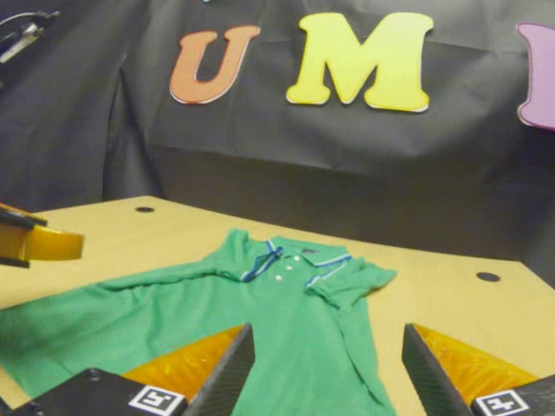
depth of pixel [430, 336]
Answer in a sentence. The camera is 0.118 metres from pixel [430, 336].
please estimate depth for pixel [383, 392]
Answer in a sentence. I'd estimate 0.226 metres.
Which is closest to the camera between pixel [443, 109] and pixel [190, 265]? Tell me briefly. Pixel [190, 265], it seems.
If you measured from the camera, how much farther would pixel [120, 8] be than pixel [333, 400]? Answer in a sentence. My estimate is 0.556 metres.
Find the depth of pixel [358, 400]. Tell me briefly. Depth: 0.224 metres.
